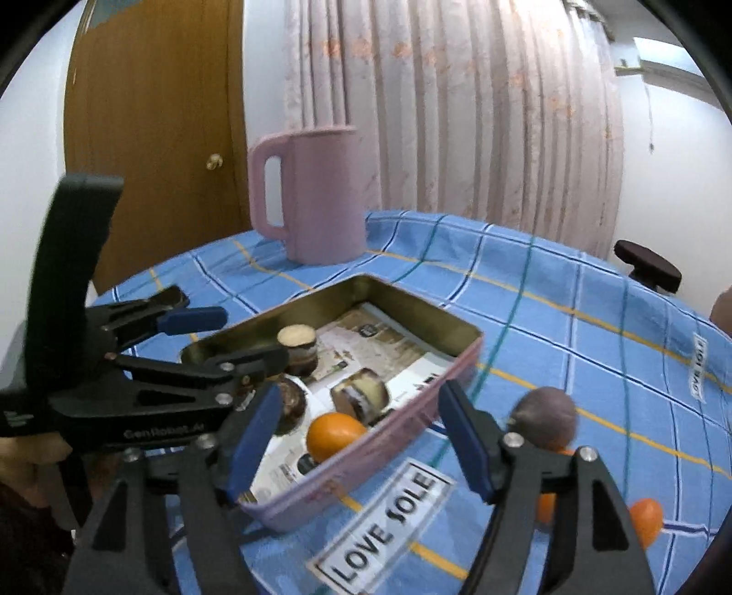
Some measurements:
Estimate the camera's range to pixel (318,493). Around 0.120 m.
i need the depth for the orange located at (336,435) Estimated at 0.145 m.
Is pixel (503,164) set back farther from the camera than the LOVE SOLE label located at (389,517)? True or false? true
